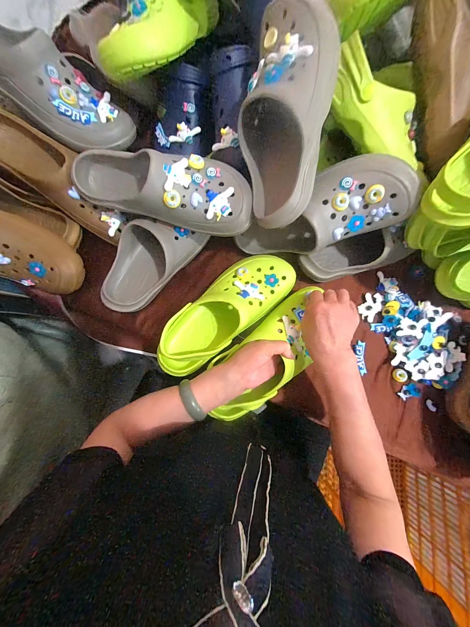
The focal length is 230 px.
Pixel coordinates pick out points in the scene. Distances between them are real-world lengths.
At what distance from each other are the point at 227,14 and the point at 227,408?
0.762 meters

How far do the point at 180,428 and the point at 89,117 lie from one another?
0.560 m

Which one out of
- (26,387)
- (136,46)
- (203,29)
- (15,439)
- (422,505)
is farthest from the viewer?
(422,505)

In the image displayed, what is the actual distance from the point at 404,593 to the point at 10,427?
0.474 meters

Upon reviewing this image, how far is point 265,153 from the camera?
0.370 m

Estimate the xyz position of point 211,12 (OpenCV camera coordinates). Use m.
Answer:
(-0.044, -0.557, 0.431)

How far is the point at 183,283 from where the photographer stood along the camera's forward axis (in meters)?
0.479

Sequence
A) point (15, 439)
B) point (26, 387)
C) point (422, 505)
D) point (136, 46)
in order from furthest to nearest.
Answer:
point (422, 505) > point (136, 46) > point (26, 387) > point (15, 439)

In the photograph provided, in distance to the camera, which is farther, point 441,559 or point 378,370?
point 441,559

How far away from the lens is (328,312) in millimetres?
322

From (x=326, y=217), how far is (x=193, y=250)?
24.0 centimetres

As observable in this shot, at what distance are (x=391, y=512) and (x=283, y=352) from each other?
0.747 ft

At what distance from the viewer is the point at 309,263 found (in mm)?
444

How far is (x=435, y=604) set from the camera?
22.6 centimetres

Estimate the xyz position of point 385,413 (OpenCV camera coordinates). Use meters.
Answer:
(0.285, 0.188, 0.440)

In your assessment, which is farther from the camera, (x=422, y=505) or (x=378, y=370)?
(x=422, y=505)

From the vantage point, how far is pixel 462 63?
1.040 ft

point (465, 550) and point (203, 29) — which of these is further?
point (465, 550)

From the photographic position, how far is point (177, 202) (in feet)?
1.140

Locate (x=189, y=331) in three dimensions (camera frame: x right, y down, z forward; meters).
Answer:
(-0.085, 0.033, 0.432)

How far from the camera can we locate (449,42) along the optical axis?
31.4cm

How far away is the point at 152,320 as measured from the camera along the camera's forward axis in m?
0.461

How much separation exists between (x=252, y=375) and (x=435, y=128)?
0.469 metres
